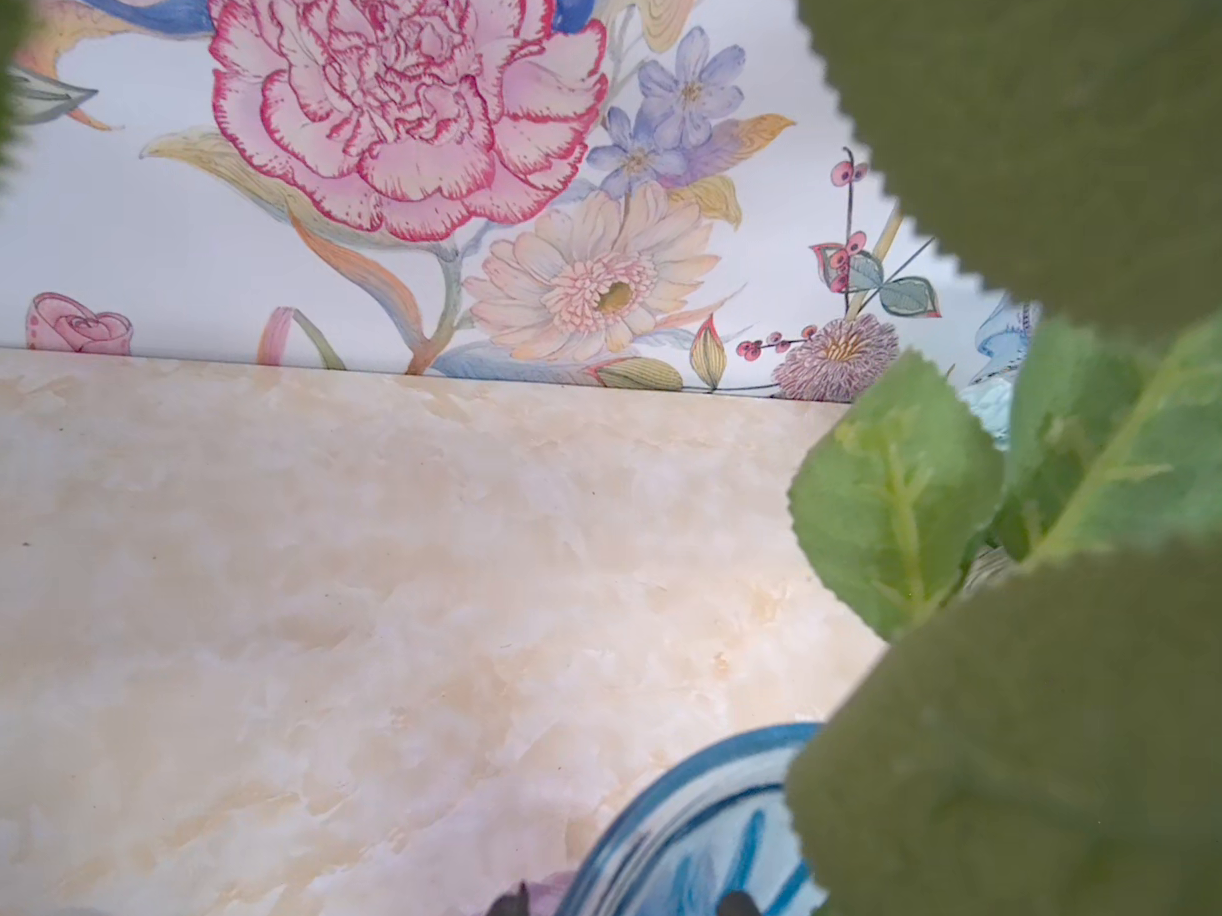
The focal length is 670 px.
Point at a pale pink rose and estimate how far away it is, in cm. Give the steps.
Location: (405, 91)
Edges: (214, 105), (600, 105)
Span in the image = 600 - 214 = 386 px
Actual span: about 15.9 cm
Distance = focal length * actual span / span in the image = 670 * 15.9 / 386 = 27.6 cm
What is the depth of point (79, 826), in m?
0.255
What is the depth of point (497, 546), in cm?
36.0
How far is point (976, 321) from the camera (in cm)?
46.4
